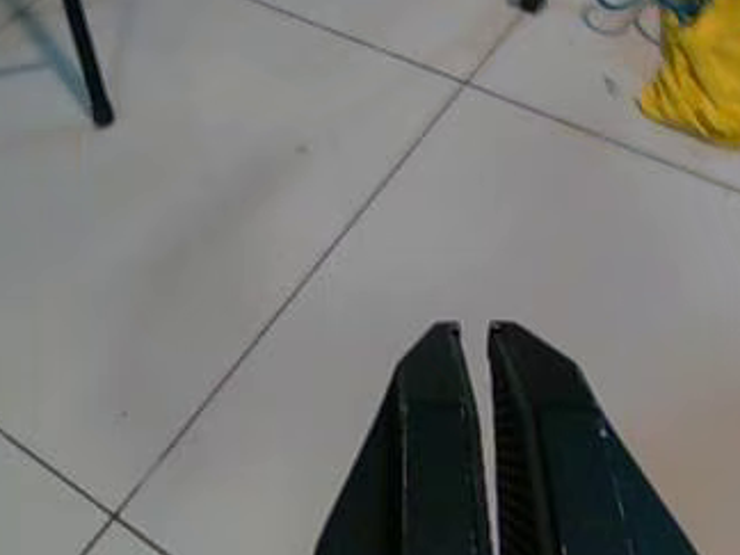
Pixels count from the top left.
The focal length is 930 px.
> How far is the spot at pixel [304, 126] from where the picture was taken?
95.0 centimeters
> How far is the spot at pixel [473, 551] from where the picture was taken?
7.2 centimeters
> How far is the spot at pixel [49, 215] from where the picture was taken?
92.4 centimeters
